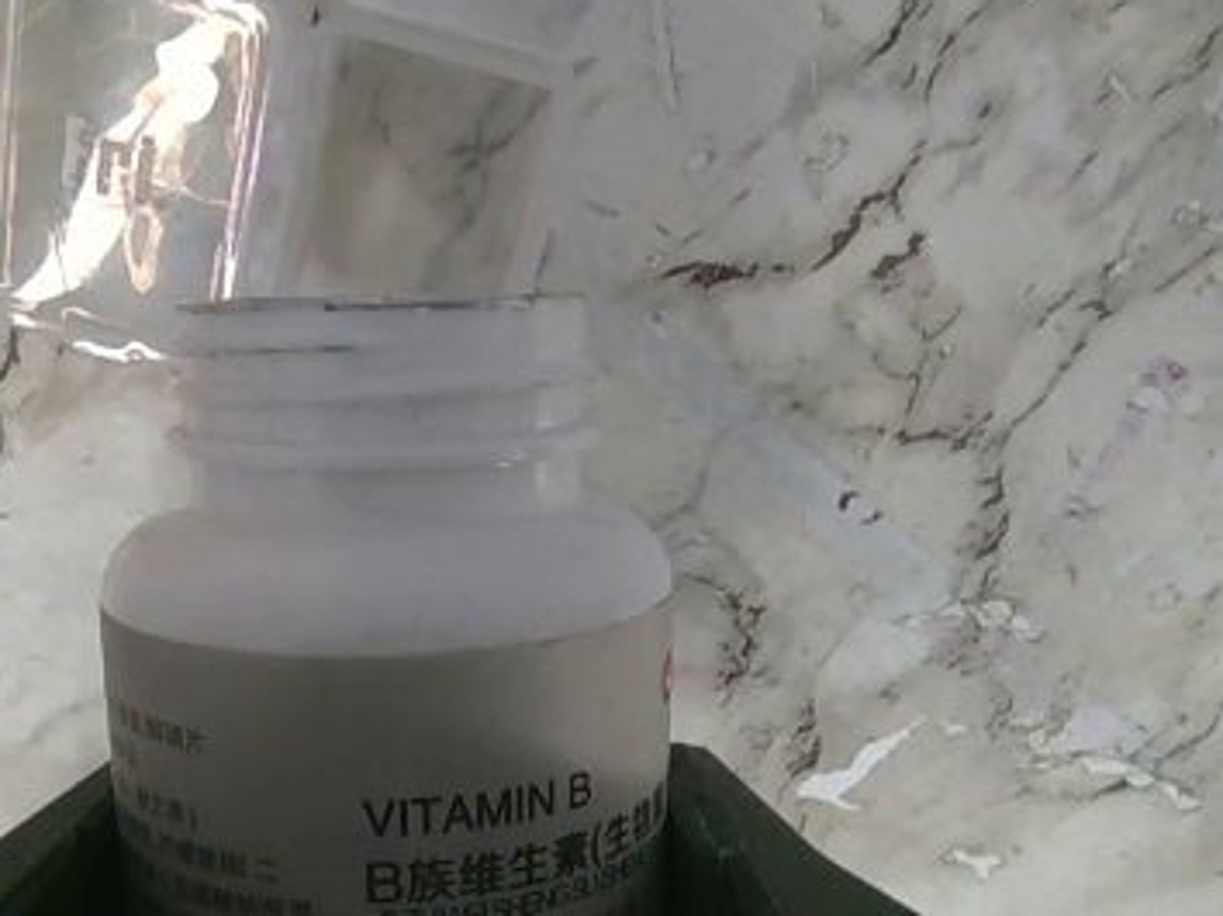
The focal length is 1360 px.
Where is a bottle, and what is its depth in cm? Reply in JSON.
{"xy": [388, 648], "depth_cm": 9.8}
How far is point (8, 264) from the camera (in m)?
0.139
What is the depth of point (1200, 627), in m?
0.175
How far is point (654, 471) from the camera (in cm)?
17.0
